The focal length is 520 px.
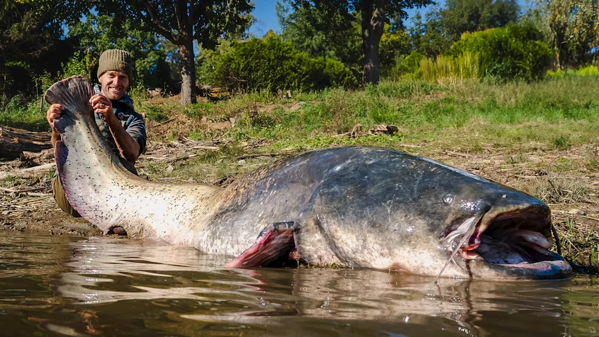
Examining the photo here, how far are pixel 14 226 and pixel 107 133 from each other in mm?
1119

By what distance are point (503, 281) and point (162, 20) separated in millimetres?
19251

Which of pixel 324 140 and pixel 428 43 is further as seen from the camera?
pixel 428 43

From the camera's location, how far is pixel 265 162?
279 inches

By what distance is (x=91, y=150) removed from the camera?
4.36m

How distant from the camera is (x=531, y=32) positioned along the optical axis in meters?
20.7

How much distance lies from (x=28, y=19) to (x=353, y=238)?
23.5 meters

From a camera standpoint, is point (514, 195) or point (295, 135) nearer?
point (514, 195)

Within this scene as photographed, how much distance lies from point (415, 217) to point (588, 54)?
3819 centimetres

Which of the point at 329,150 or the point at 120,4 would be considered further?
the point at 120,4

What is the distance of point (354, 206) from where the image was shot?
9.08 feet

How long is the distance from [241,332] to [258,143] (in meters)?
7.99

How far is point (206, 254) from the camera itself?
335 cm

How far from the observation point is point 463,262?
7.97ft

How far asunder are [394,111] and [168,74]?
49.4 ft

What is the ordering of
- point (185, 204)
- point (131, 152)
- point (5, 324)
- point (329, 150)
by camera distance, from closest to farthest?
point (5, 324) → point (329, 150) → point (185, 204) → point (131, 152)

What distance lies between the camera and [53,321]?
4.94ft

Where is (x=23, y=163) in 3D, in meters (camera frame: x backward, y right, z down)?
(-7.21, -3.80, -0.07)

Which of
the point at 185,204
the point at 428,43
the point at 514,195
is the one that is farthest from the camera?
the point at 428,43

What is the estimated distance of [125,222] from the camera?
4203mm

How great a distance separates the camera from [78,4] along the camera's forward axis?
717 inches

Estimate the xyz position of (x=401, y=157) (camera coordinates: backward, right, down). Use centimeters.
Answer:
(-299, 58, -6)

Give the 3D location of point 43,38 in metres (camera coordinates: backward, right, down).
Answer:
(-22.58, -11.06, -5.63)
